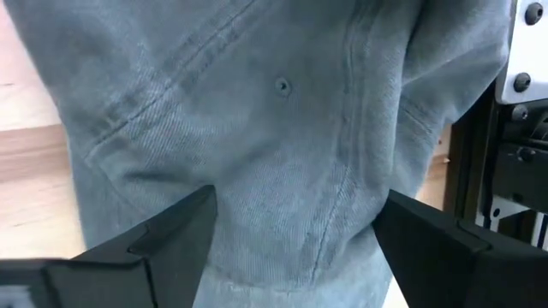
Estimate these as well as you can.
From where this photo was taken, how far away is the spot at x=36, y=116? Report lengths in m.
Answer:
0.105 m
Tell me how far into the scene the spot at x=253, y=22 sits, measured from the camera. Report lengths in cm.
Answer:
9.7 cm
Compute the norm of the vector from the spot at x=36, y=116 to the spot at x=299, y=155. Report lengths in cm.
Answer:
10.2 cm
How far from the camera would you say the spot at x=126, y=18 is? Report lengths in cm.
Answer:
8.9 cm
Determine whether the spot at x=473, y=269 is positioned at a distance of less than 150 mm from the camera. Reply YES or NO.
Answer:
YES
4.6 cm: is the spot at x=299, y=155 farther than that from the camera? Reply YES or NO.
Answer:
YES
